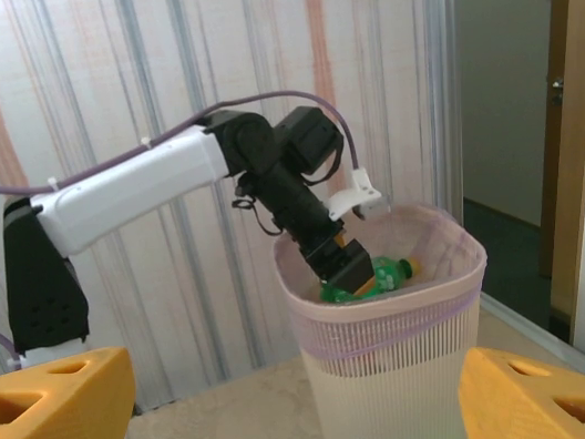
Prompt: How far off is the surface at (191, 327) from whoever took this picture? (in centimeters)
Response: 83.3 centimeters

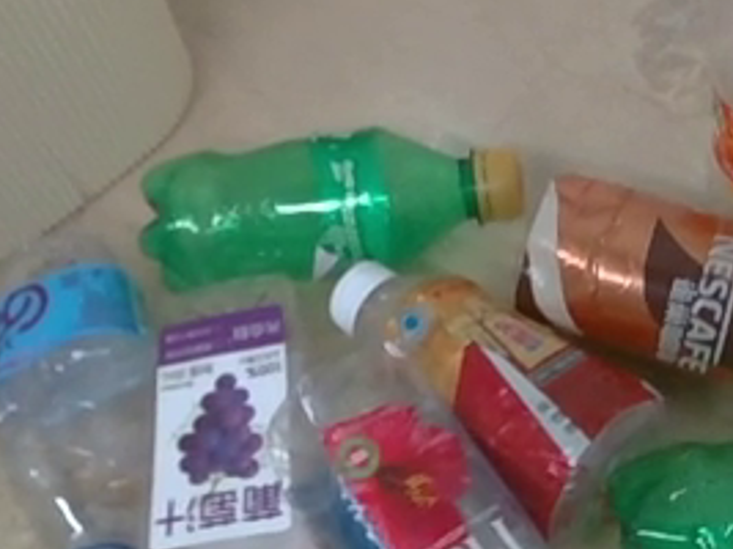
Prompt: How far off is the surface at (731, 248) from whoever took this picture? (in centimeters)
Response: 37.8 centimeters

